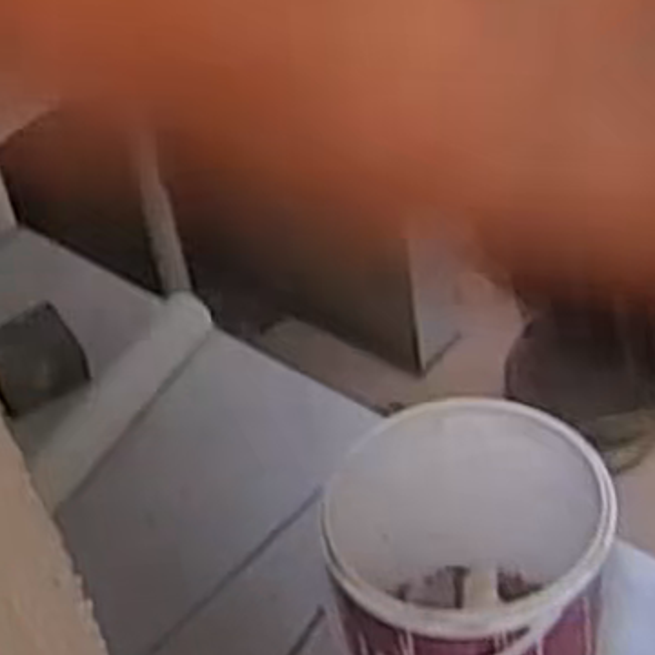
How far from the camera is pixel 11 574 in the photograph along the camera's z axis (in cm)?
26.1

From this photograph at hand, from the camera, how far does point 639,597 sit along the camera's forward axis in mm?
1015

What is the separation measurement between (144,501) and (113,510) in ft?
0.095

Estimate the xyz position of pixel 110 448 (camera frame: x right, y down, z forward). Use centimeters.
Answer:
(-18.1, 10.1, 113.5)

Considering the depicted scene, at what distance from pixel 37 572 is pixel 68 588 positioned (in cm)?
1.0

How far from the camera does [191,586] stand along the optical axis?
1.077 m

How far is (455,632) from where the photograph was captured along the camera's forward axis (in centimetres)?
79.2

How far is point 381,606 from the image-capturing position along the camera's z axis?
0.807 metres

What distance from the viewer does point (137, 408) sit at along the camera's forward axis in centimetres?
114.7

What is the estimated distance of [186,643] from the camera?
0.993 meters

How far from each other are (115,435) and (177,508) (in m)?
0.087

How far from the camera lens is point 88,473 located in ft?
3.716

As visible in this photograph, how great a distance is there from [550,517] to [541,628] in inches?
5.79

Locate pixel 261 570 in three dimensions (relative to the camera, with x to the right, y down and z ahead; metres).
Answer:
(-0.053, 0.194, 1.078)

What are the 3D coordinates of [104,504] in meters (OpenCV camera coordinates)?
(-0.184, 0.147, 1.120)

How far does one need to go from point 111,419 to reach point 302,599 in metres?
0.238

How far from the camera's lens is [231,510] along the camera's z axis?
3.574 ft
